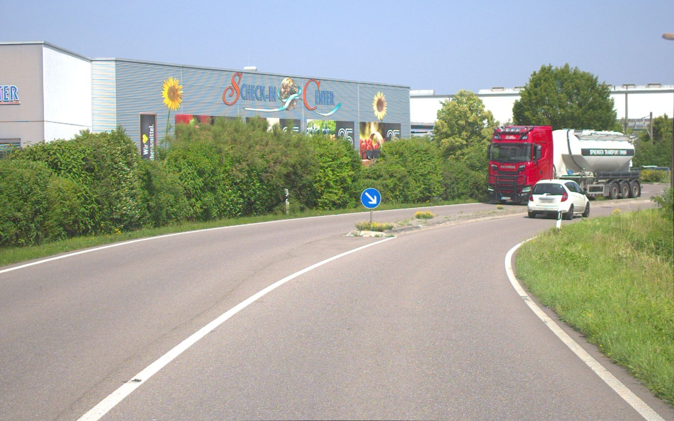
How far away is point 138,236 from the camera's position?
29170 millimetres

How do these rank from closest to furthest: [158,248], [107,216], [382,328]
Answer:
[382,328] → [158,248] → [107,216]

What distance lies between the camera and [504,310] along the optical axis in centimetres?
1563

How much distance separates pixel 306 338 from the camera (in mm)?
12151

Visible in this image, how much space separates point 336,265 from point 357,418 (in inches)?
594

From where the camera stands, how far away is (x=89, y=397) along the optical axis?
857 centimetres

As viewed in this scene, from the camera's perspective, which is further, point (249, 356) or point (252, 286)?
point (252, 286)

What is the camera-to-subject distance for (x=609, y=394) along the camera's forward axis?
9.22 meters

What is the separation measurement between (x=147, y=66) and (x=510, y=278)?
38899mm

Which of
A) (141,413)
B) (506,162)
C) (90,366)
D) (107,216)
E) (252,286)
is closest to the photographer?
(141,413)

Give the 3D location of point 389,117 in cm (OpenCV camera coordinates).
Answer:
(353, -567, 7704)

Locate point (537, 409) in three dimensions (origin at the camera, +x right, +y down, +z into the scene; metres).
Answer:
(1.43, 1.42, 8.50)

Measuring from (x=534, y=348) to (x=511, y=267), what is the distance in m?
12.2

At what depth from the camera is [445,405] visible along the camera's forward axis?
860 centimetres

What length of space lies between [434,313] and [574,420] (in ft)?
22.5

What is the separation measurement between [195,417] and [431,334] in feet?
17.1

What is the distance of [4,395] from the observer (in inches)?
338

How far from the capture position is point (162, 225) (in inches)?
1354

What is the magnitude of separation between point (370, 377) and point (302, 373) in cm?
59

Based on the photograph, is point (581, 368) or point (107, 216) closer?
point (581, 368)

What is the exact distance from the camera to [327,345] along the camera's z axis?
11.7m

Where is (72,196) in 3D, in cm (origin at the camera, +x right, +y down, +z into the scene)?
(-602, -22, 2757)

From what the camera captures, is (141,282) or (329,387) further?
(141,282)
